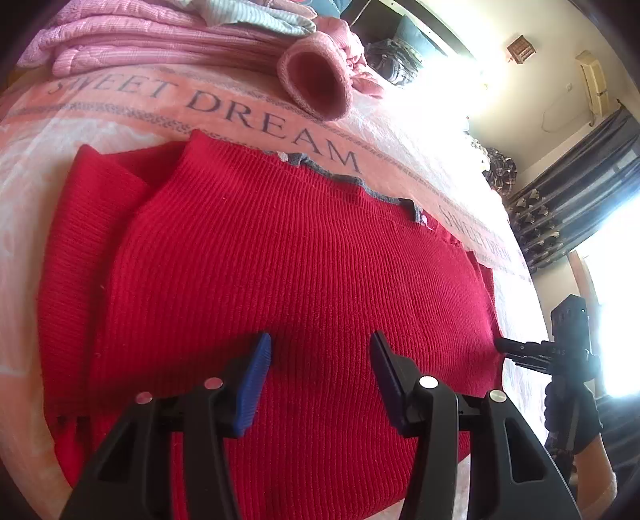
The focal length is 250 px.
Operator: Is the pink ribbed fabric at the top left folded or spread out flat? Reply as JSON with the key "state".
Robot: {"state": "folded"}
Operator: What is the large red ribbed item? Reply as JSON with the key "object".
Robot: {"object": "sweater"}
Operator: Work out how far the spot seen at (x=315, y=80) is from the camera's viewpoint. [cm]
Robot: 23.4 centimeters
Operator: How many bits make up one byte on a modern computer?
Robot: One byte is made up of eight bits.
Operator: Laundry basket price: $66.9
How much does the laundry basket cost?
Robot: The laundry basket costs $66.9.
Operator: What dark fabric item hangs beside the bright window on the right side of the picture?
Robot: It is a curtain.
